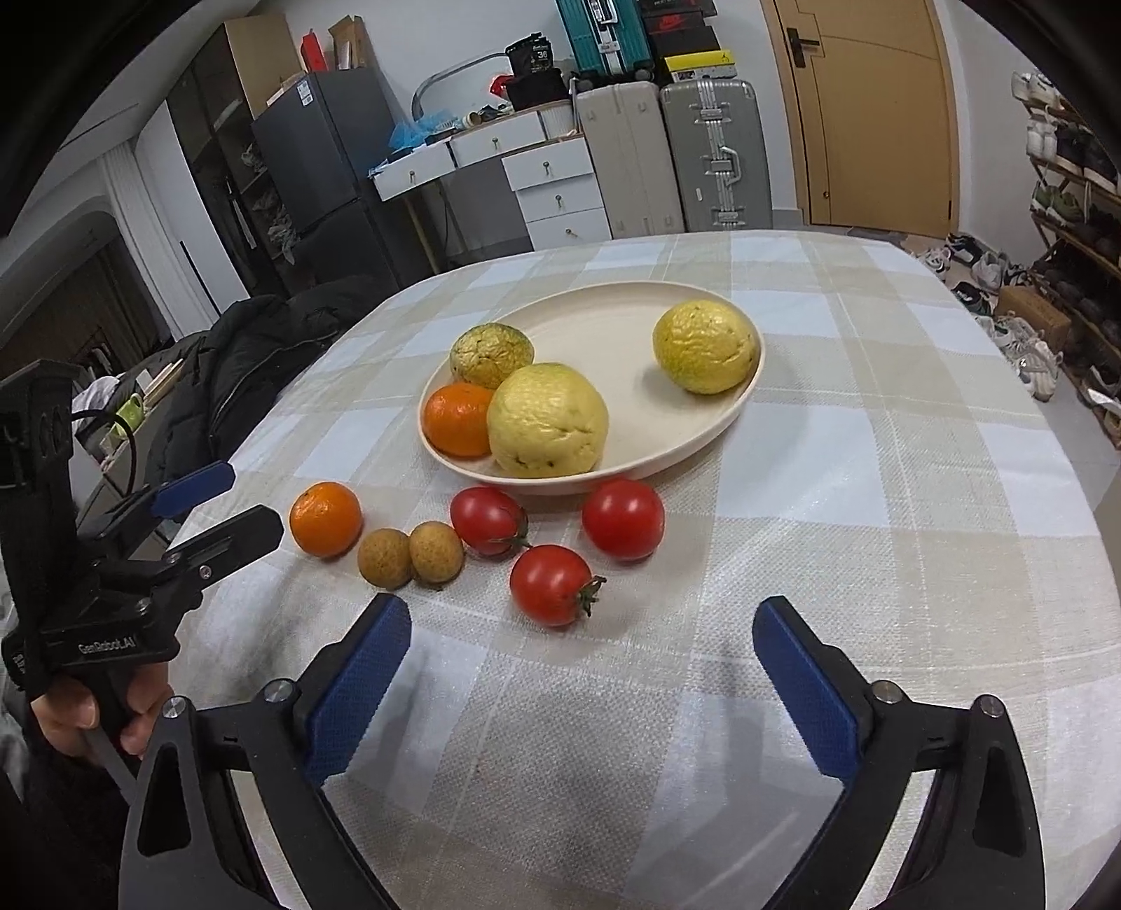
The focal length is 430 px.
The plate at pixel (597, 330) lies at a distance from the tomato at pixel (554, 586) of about 211 millimetres.
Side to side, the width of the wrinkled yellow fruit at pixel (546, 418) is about 52 millimetres.
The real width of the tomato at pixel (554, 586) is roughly 32 millimetres.
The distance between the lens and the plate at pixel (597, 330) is 297 millimetres.
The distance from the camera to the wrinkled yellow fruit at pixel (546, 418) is 173 millimetres.
